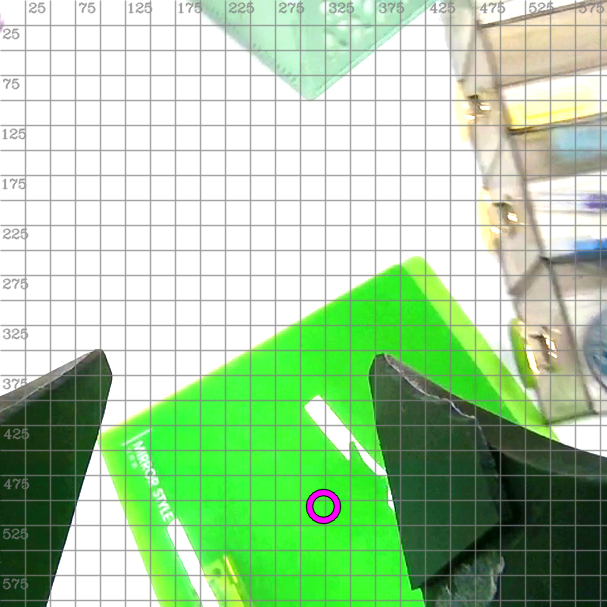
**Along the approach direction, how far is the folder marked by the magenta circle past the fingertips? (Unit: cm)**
about 1.4 centimeters

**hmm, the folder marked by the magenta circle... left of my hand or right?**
right

